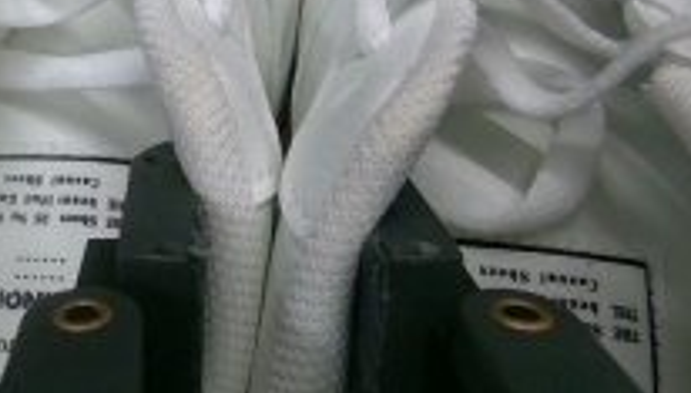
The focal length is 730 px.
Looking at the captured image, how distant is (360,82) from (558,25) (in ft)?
0.122

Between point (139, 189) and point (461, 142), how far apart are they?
0.189ft

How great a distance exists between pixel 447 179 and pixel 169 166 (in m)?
0.048

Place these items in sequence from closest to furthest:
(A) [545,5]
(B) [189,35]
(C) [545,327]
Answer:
(C) [545,327] → (B) [189,35] → (A) [545,5]

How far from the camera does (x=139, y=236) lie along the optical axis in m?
0.079

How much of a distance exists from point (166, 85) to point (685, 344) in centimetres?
7.8

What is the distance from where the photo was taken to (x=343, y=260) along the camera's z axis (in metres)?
0.085

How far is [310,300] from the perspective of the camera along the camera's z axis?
0.085m

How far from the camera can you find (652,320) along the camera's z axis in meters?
0.113

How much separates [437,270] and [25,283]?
0.232ft

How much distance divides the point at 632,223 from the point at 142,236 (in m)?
0.073

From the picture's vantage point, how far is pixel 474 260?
11.7cm

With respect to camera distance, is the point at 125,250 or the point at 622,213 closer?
the point at 125,250

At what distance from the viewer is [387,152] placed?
0.089 meters

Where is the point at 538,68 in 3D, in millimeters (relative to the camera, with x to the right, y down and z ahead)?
(30, -20, 122)

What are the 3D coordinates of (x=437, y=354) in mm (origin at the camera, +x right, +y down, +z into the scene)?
(9, 16, 80)

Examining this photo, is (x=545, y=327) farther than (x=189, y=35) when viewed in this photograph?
No

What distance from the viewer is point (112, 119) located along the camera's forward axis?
12.9cm

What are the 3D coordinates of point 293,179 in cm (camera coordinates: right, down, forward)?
(-0.7, -0.2, 9.6)

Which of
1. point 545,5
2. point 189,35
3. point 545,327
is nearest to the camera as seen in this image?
point 545,327

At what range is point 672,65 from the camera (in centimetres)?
10.4

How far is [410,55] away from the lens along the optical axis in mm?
100

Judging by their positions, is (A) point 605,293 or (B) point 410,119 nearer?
(B) point 410,119
